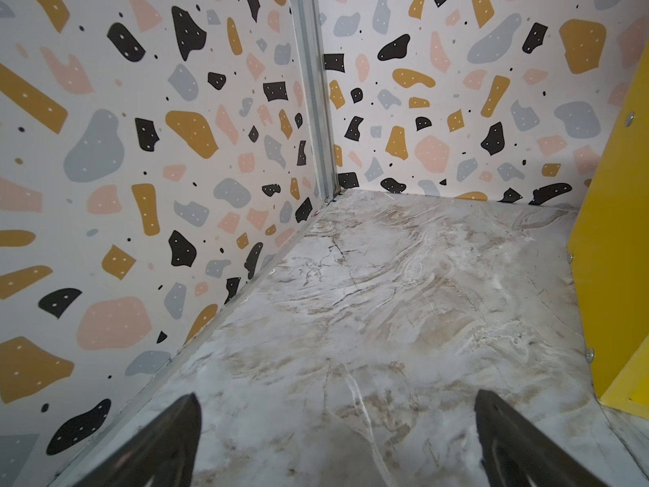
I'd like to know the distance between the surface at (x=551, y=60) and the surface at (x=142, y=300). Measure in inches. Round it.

~22 in

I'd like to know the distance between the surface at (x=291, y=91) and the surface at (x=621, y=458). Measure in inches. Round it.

~21 in

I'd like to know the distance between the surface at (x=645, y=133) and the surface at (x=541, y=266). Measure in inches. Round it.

~6 in

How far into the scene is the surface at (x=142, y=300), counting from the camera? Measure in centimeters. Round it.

~30 cm

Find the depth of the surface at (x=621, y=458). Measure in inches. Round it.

~6 in

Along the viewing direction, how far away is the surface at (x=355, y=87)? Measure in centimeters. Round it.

~47 cm

